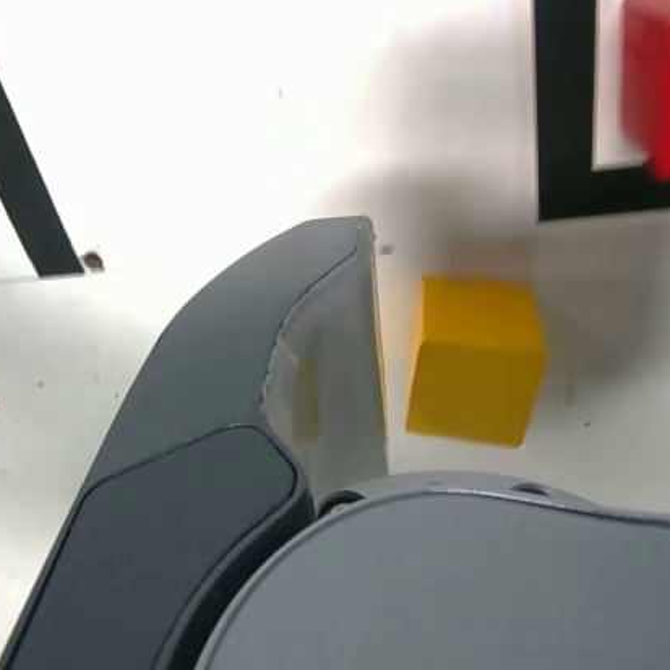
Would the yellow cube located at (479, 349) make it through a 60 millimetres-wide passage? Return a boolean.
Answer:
true
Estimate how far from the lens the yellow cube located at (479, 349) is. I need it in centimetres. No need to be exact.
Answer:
The yellow cube located at (479, 349) sits about 19 centimetres away.
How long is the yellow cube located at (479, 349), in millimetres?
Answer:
It's about 55 millimetres long.
